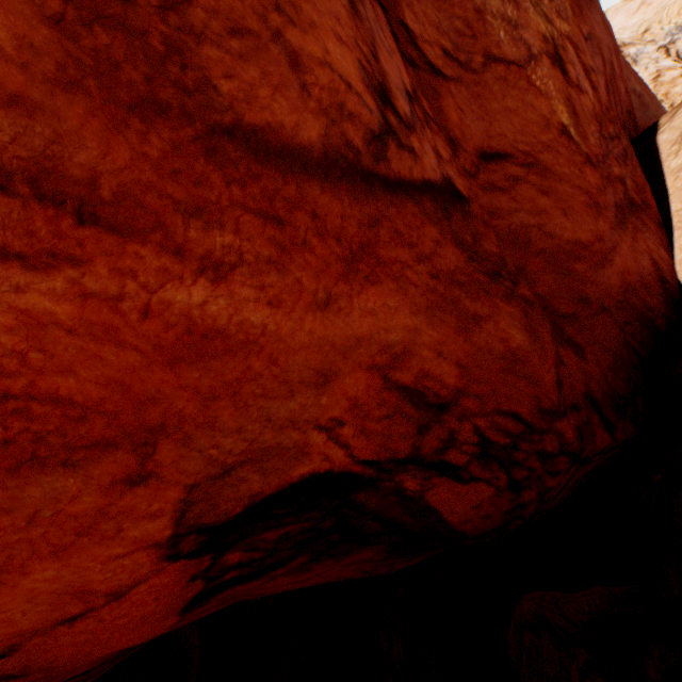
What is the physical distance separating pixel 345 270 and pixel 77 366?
1362mm

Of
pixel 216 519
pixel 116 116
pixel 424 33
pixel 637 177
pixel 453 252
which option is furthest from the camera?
pixel 637 177

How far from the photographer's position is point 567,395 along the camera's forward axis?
3271 mm

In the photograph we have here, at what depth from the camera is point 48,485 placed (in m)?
1.58

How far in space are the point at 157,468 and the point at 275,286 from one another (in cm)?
120

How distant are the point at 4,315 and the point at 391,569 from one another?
469cm

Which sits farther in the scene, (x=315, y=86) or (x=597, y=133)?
(x=597, y=133)

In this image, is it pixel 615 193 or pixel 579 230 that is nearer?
pixel 579 230

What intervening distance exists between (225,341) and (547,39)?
14.7 feet

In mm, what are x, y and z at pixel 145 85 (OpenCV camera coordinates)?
(-710, -926, 1237)

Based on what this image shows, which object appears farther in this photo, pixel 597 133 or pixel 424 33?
pixel 597 133

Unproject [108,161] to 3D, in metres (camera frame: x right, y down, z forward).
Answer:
(-0.83, -0.64, 1.21)

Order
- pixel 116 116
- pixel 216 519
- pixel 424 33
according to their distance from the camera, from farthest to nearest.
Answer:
pixel 424 33, pixel 216 519, pixel 116 116

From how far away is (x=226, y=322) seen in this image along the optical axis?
160 cm

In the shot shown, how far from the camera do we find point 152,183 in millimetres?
1299

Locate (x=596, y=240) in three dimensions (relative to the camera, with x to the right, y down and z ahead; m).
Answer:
(2.49, -0.98, 3.33)

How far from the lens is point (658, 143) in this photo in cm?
458

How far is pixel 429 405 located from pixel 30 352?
2.40 metres

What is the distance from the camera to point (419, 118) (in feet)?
8.21

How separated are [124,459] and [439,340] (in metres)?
2.04

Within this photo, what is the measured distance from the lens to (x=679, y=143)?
4.34 metres

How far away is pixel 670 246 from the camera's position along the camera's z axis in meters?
4.22

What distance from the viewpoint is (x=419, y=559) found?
4379 mm
